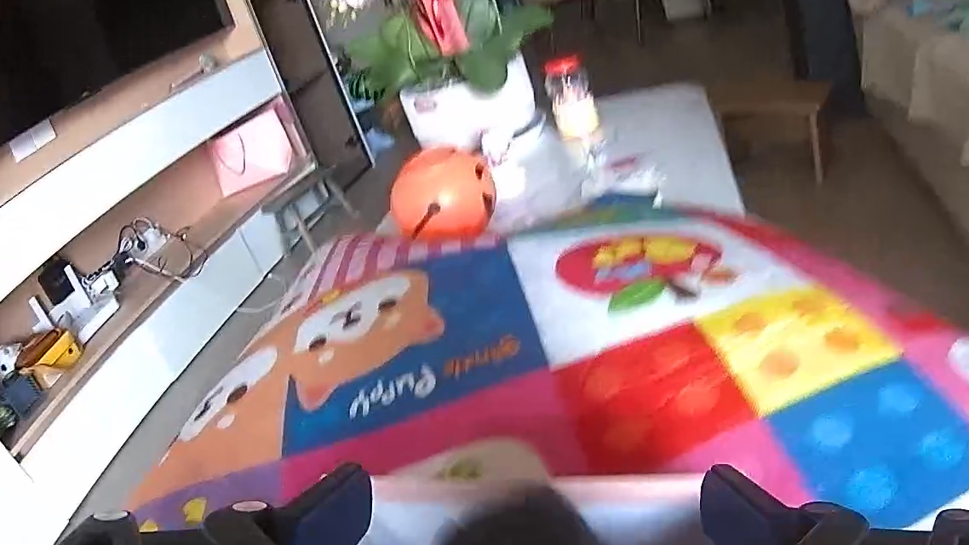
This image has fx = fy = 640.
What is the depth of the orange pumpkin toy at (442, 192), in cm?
89.8
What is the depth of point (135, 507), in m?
0.403
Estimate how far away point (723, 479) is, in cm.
11.6
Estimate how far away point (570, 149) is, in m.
1.109
